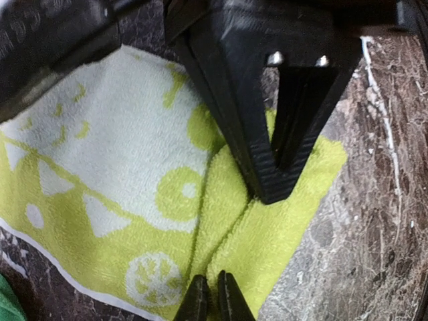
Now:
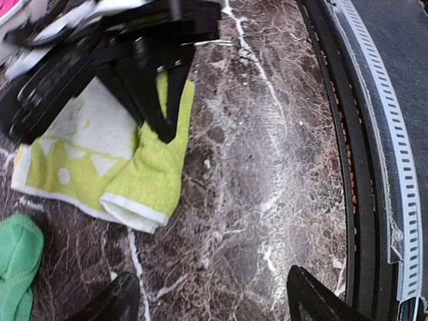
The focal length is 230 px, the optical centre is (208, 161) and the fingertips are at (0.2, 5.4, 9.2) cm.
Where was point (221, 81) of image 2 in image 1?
[343, 139]
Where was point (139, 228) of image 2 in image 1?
out of view
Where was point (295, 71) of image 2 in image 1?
[419, 143]
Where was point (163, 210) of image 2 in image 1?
out of view
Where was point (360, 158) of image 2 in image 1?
out of view
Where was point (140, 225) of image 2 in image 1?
out of view
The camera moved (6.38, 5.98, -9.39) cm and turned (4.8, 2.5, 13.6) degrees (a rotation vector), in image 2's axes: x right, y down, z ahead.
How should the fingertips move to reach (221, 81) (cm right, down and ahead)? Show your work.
In image 1: (343, 139)
Lens distortion: too large to triangulate
Estimated depth ≈ 22.9 cm
Right of the camera ≈ 1.3 cm
Down from the camera ≈ -8.2 cm
Offset = (right, down, depth) − fingertips = (1.3, -8.2, 22.9) − (0.2, 5.4, 9.2) = (1.1, -13.6, 13.7) cm
Between the fingers? no
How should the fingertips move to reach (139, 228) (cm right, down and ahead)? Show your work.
In image 1: out of view, so can't triangulate
Estimated depth ≈ 15.8 cm
Right of the camera ≈ -5.0 cm
Down from the camera ≈ 4.9 cm
Offset = (right, down, depth) − fingertips = (-5.0, 4.9, 15.8) − (0.2, 5.4, 9.2) = (-5.2, -0.5, 6.6) cm
Between the fingers? no
